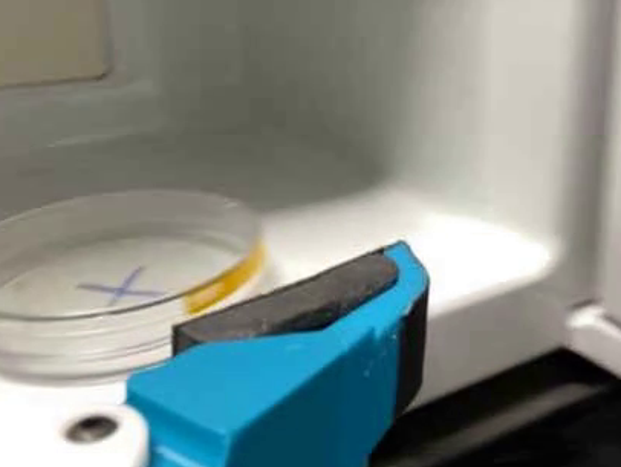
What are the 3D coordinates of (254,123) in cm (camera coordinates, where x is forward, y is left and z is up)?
(44.7, 3.7, 7.2)

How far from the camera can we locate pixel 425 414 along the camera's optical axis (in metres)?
0.238

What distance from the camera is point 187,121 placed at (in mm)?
450

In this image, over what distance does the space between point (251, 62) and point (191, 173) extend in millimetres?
110

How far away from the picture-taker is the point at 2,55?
1.294ft

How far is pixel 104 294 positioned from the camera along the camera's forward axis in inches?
9.31

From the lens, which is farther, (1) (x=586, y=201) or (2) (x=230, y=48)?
(2) (x=230, y=48)

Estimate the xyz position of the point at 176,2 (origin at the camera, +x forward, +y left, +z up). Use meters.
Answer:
(0.423, 0.084, 0.145)

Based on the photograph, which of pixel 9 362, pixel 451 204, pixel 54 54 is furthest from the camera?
pixel 54 54

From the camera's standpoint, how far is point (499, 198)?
0.826 feet

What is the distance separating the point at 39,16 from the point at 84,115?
6.3 cm

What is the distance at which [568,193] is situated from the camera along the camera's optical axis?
22.7cm

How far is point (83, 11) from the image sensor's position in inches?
15.90

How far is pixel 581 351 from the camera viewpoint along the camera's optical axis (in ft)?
0.826

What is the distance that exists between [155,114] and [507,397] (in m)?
0.290

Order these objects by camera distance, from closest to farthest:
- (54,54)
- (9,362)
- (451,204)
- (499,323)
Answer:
(9,362) < (499,323) < (451,204) < (54,54)

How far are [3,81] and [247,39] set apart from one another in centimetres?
14.7

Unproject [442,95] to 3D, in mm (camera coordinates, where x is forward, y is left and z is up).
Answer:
(266, -52, 54)

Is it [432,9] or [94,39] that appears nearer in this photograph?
[432,9]

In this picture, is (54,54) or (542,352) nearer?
(542,352)

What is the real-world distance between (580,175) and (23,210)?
9.53 inches

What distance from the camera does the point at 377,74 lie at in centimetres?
30.7

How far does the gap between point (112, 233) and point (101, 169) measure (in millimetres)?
101
